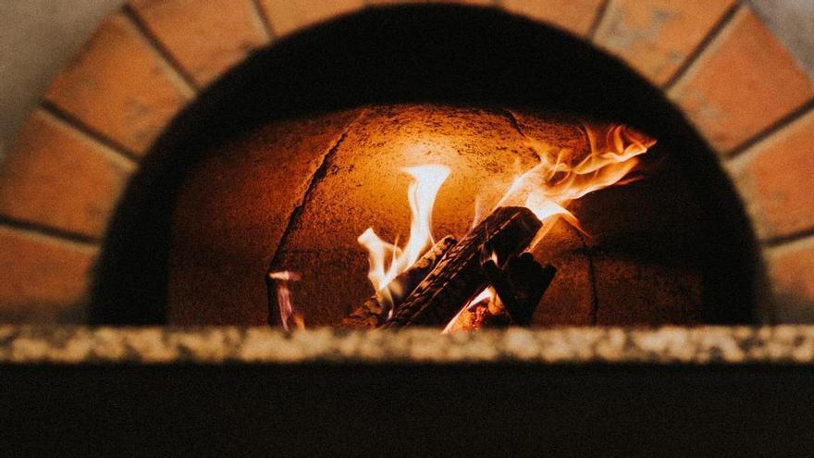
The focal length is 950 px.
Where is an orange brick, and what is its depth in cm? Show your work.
Pixel: (119, 86)
Endpoints: (79, 53), (164, 127)
Size in the image = √((164 − 79)² + (127 − 53)²) = 113 px
Physical size ≈ 11.5 cm
Distance = focal length × physical size ÷ size in the image = 950 × 11.5 ÷ 113 = 96.7 cm
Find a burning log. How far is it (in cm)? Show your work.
Pixel: (465, 268)
Endpoints: (382, 326), (530, 211)
Size in the image = √((530 − 382)² + (326 − 211)²) = 187 px
Physical size ≈ 23.8 cm
Distance = focal length × physical size ÷ size in the image = 950 × 23.8 ÷ 187 = 120.9 cm
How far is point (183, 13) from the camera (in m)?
0.98
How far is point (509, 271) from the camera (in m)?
1.24
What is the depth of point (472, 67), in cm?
109.7
